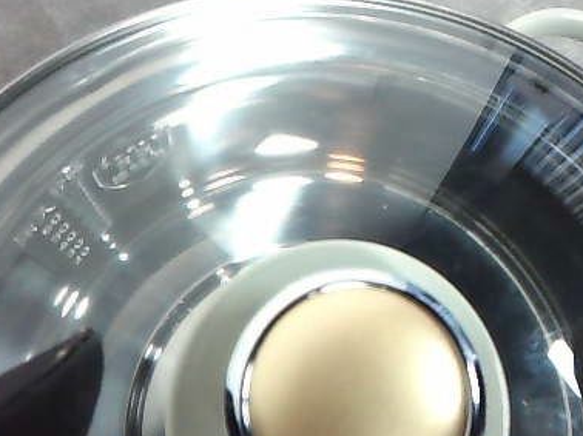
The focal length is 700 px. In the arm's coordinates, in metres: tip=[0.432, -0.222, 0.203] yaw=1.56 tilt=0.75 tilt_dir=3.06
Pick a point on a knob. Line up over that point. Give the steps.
Knob: at (350, 405)
Where the gripper would land: (337, 348)
Error right in the image ≈ 0.002 m
Error up in the image ≈ -0.011 m
Image right, in the arm's axes = (cos(yaw), sin(yaw)) = (cos(1.56), sin(1.56)) = (0.011, 1.000)
Image up, in the arm's axes = (-sin(yaw), cos(yaw)) = (-1.000, 0.011)
Move = error right × image right + error up × image up = 0.002 × (0.011, 1.000) + (-0.011) × (-1.000, 0.011) = (0.011, 0.002) m
Target = tip + move = (0.432, -0.222) + (0.011, 0.002) = (0.443, -0.220) m
Length of the move = √(0.011² + 0.002²) = 0.011 m
Lined up before moving (within 0.02 m)? 0.011 < 0.02, so yes
